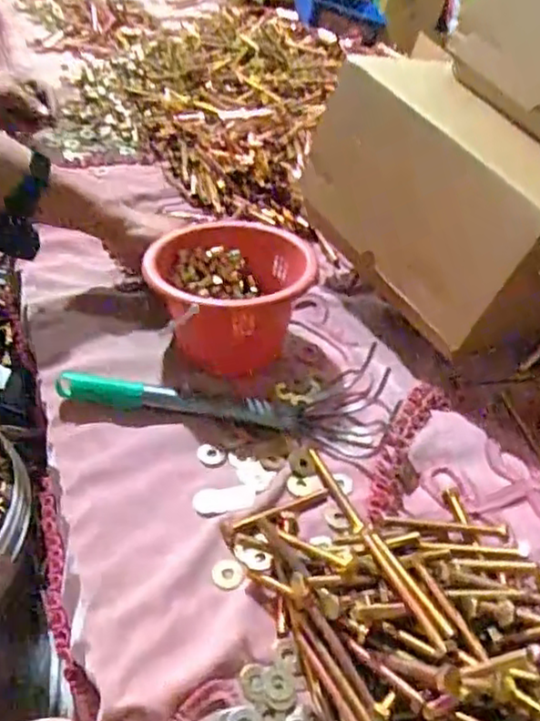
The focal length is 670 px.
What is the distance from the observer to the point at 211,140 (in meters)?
1.010

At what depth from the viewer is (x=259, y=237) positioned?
743mm

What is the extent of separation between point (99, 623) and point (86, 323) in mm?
371

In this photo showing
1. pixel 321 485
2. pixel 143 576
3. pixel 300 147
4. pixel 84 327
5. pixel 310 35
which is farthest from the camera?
pixel 310 35

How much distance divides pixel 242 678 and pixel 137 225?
47.4 centimetres

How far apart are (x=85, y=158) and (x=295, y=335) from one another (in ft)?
1.614

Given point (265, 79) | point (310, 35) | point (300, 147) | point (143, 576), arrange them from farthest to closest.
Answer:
1. point (310, 35)
2. point (265, 79)
3. point (300, 147)
4. point (143, 576)

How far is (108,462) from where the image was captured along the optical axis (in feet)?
2.069

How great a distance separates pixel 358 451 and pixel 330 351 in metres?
0.154

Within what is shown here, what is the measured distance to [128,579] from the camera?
0.546 meters

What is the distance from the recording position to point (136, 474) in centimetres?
62.4

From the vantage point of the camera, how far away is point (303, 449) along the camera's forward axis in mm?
652

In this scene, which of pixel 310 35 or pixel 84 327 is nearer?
pixel 84 327

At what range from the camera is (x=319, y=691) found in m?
0.479

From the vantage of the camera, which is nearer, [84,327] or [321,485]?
[321,485]

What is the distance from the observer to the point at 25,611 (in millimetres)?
784

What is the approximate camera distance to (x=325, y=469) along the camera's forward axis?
2.100ft

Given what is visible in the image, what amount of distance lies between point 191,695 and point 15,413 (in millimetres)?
737

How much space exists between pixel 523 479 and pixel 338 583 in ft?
0.803

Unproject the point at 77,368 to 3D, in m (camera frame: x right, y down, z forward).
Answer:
(-0.202, 0.008, 0.695)

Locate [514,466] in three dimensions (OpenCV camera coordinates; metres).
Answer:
(0.241, 0.105, 0.661)

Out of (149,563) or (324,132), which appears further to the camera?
(324,132)

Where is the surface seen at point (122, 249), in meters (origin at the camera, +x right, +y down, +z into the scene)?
(-0.182, -0.136, 0.820)
